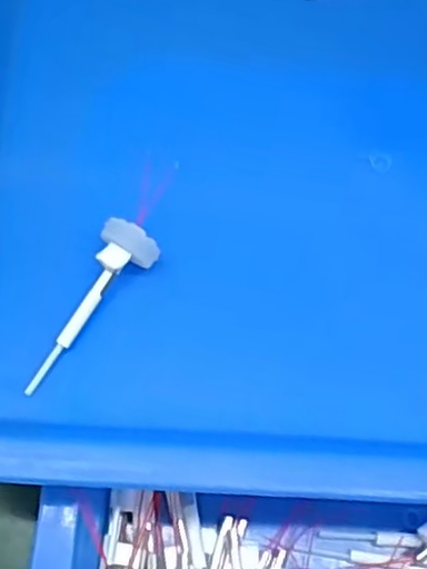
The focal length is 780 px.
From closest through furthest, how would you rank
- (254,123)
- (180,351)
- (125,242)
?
(125,242), (180,351), (254,123)

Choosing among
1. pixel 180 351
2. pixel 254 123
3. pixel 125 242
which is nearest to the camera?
pixel 125 242

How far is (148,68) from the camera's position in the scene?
0.321 meters

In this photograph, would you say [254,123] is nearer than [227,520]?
No

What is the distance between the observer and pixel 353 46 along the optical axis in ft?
1.092

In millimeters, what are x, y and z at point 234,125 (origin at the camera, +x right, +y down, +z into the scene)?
(8, -64, 326)

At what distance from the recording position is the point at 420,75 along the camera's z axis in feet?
1.094

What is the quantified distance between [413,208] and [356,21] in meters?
0.079

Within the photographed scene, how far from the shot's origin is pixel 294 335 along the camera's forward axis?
1.013 feet

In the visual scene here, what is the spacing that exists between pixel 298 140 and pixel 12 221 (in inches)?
4.75

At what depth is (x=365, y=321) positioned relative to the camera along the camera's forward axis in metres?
0.313

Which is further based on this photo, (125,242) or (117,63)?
(117,63)

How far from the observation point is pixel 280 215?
0.322 m

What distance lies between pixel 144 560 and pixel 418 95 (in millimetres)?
216

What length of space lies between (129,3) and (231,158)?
7.2cm

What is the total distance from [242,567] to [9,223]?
0.149 meters

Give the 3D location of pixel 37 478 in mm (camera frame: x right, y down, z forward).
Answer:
(-51, 56, 221)

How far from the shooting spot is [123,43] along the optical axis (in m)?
0.319

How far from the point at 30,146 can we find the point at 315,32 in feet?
0.412

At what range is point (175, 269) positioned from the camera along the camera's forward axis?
301 mm

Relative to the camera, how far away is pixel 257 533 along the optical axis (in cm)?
27.5

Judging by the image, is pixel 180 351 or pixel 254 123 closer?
pixel 180 351

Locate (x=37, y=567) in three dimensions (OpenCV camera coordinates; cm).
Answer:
(-5.7, 9.1, 24.3)
